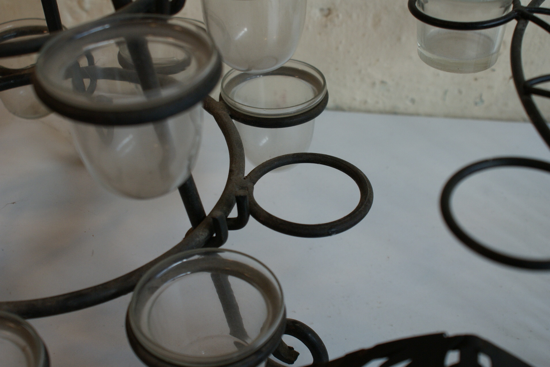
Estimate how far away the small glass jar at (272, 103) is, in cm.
45.7
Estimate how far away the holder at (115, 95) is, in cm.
27.7
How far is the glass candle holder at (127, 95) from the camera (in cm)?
27.7
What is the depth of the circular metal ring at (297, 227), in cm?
37.2
